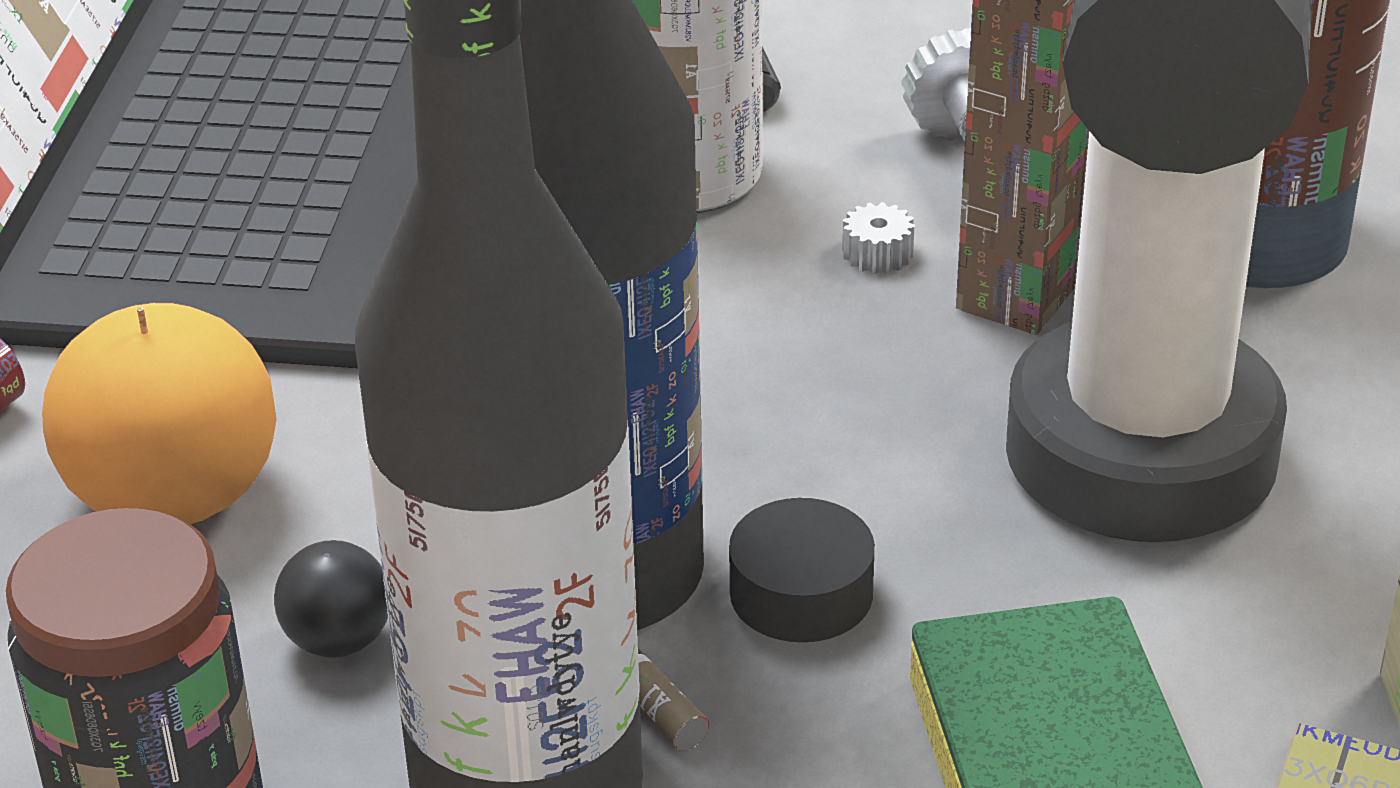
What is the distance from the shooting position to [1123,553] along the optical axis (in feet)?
3.126

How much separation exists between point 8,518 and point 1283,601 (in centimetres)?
46.0

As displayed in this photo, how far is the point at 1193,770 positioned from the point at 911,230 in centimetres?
31.9

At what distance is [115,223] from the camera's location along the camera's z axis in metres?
1.102

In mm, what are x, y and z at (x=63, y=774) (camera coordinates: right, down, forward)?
(-193, 115, 810)

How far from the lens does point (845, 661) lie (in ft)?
2.994

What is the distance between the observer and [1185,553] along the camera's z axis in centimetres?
95.2

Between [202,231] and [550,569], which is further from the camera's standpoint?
[202,231]

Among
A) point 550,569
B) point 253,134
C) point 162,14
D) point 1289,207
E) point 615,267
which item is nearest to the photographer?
point 550,569

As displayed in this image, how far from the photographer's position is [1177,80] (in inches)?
33.17

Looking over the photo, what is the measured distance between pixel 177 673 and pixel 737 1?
401 millimetres

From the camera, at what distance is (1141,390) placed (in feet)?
3.074

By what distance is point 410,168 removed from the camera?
3.708ft

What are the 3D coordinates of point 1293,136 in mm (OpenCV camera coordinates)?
(229, -99, 1029)

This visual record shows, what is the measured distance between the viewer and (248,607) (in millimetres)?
938

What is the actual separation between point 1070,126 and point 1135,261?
0.382 ft

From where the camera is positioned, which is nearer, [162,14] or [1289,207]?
[1289,207]
